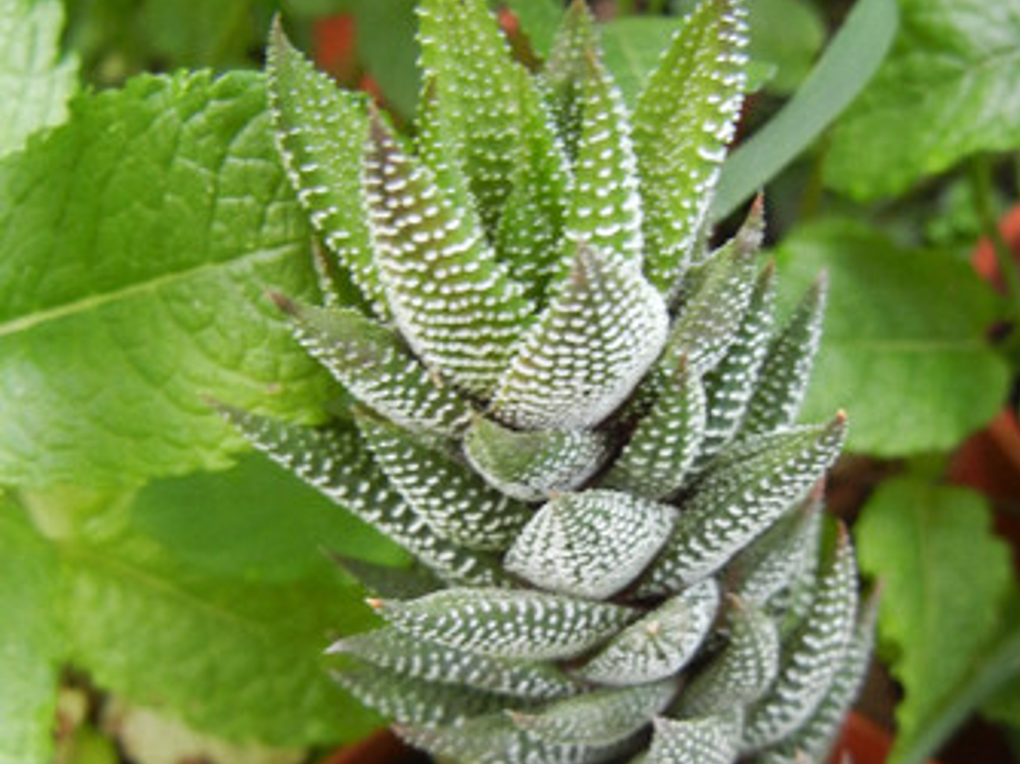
Checking the pointed succulent leaf @ 688,123 against the green leaf @ 981,74, the farther from the camera turns out to be the green leaf.
Measured from the camera, the farther of the rosette of leaves @ 587,554 and the glossy green leaf @ 932,585 is the glossy green leaf.
